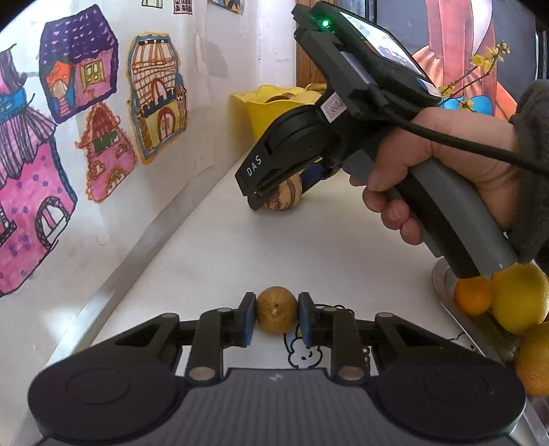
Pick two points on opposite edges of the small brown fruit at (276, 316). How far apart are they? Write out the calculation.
Physical size: about 2.9 cm
Opposite edges: (276, 286), (276, 335)
Apparent size = 335 - 286 = 49 px
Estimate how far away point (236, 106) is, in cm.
32.6
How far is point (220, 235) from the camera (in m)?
0.227
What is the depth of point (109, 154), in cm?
12.6
